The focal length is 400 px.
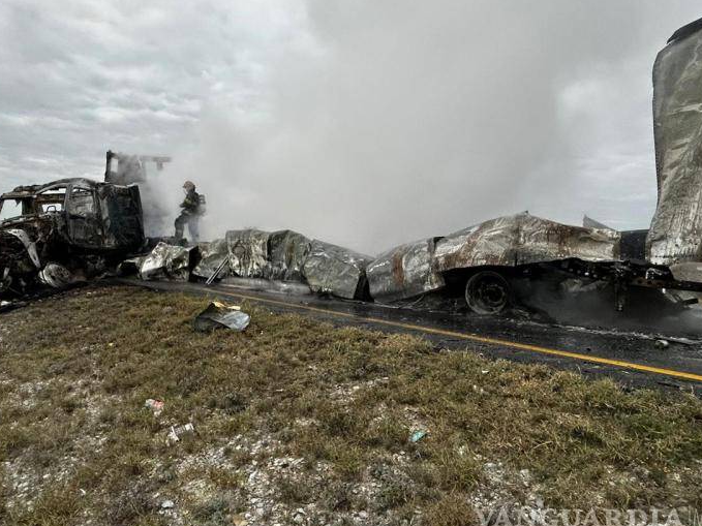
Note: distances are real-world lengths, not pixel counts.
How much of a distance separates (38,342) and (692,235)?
9.44 metres

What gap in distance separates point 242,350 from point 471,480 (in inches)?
138

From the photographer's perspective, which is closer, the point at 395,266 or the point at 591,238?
the point at 591,238

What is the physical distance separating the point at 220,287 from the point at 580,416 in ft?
31.6

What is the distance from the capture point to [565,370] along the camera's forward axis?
162 inches

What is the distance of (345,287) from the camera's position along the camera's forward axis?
9.30 meters

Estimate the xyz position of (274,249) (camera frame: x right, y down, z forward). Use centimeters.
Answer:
(-214, -37, 1098)

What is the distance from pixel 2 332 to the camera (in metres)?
7.13

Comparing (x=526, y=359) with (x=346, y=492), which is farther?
(x=526, y=359)

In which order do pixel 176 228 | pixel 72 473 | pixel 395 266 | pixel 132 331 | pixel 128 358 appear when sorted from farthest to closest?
pixel 176 228 → pixel 395 266 → pixel 132 331 → pixel 128 358 → pixel 72 473

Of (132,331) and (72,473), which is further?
(132,331)

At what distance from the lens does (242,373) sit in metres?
4.56

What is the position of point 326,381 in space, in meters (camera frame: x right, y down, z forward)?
(-0.27, 1.27, 4.31)

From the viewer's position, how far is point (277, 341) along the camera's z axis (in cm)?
558

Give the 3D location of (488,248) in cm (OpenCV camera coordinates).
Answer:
(231, -24, 687)

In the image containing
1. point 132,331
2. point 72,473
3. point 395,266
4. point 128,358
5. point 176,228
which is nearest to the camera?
point 72,473

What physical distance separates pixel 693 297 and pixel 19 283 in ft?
46.4

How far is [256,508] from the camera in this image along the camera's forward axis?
8.65 ft

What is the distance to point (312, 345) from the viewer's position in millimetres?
5386

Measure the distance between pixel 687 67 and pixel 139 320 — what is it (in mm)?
8710

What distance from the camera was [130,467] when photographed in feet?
10.2

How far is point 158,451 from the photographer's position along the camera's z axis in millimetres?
3327

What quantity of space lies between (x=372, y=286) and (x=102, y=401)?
5.69 metres
